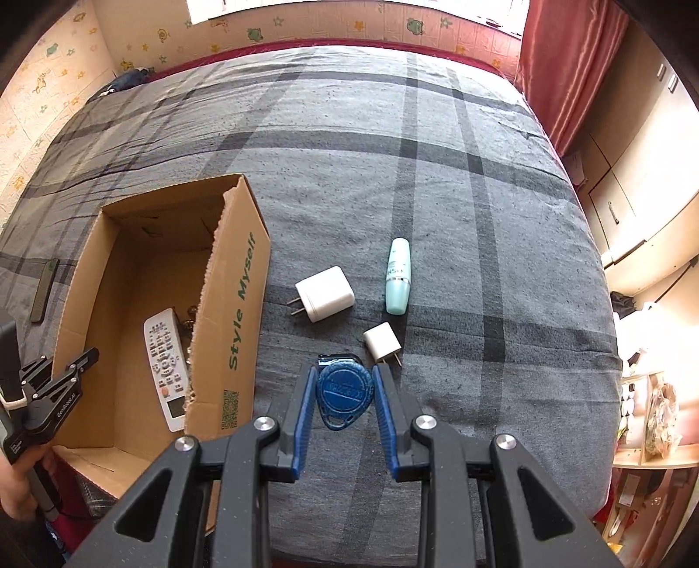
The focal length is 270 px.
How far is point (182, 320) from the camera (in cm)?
27.9
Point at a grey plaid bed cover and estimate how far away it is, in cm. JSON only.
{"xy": [459, 196], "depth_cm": 34.3}
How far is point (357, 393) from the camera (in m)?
0.116
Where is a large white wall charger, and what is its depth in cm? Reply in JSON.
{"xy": [324, 294], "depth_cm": 26.9}
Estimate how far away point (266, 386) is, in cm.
25.6
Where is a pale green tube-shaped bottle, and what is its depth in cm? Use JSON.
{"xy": [397, 276], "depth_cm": 27.7}
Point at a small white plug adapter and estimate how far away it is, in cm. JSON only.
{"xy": [383, 343], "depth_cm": 25.3}
